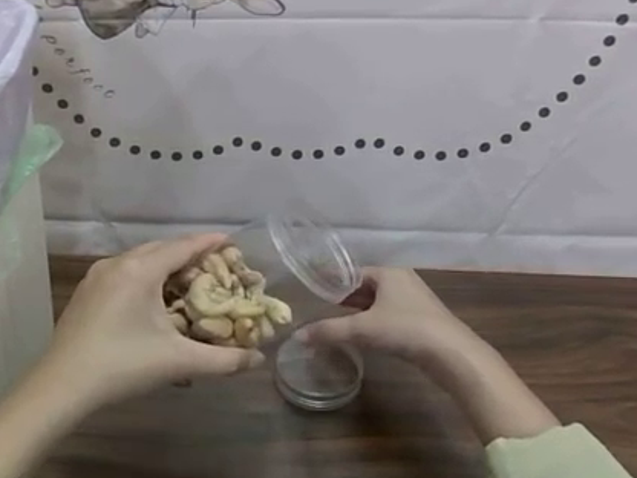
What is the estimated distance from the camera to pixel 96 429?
0.493 m

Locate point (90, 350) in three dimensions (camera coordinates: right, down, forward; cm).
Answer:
(-10.5, 5.7, 33.1)

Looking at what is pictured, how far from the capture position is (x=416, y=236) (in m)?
0.648

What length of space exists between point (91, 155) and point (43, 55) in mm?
102

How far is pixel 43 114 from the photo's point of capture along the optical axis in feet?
1.786

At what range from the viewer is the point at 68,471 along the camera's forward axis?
18.16 inches

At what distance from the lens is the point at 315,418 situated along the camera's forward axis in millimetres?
523

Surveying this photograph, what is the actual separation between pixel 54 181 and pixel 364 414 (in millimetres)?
323

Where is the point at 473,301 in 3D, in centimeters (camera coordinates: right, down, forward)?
(12.7, 5.6, 63.7)

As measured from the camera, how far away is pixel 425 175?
613 mm

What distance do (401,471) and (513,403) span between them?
0.426 feet

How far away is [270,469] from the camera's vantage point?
0.489m

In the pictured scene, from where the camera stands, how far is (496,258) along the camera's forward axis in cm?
66.2

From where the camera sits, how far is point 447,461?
1.679ft

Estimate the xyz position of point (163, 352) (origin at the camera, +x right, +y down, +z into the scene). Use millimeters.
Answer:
(-74, 59, 345)
